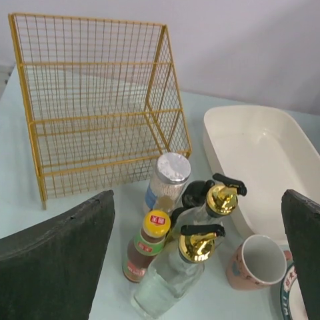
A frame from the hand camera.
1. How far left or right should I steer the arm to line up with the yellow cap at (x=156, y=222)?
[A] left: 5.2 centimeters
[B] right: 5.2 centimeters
[A]
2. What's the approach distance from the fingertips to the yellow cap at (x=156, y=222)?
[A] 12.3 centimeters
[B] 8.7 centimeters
[B]
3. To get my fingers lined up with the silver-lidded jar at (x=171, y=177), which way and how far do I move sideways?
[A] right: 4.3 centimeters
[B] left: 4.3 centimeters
[B]
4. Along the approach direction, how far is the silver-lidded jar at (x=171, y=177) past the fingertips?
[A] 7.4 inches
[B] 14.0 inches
[A]
